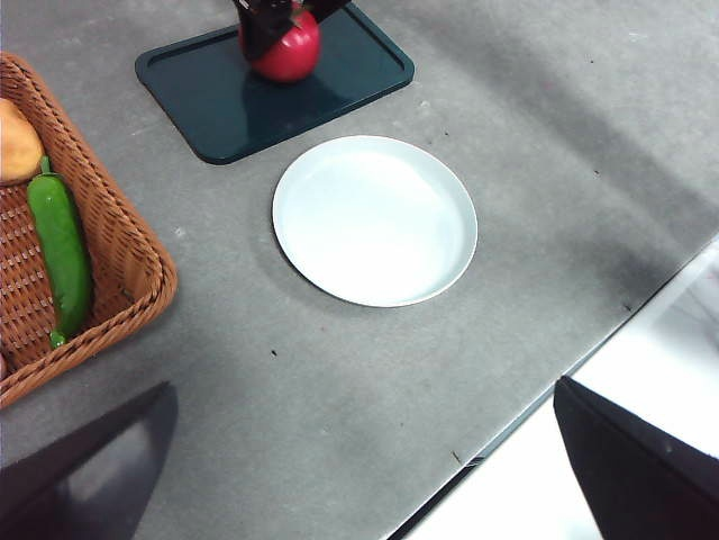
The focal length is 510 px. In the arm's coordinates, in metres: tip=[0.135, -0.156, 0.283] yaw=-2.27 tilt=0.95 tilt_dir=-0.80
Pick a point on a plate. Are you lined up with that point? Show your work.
Plate: at (375, 219)
Going straight down, the gripper lands at: (320, 534)
Offset right in the picture ≈ 0.039 m
Offset up in the picture ≈ 0.258 m
Picture right, in the arm's axes = (cos(yaw), sin(yaw)) = (cos(-2.27), sin(-2.27)) = (-0.644, -0.765)
Picture up, in the arm's axes = (-sin(yaw), cos(yaw)) = (0.765, -0.644)
Move = offset right × picture right + offset up × picture up = 0.039 × (-0.644, -0.765) + 0.258 × (0.765, -0.644) = (0.172, -0.196) m
New position = tip + move = (0.135, -0.156) + (0.172, -0.196) = (0.307, -0.352) m
Length of the move = √(0.172² + (-0.196)²) = 0.261 m
Lined up (within 0.02 m)? 0.261 ≥ 0.02, so no
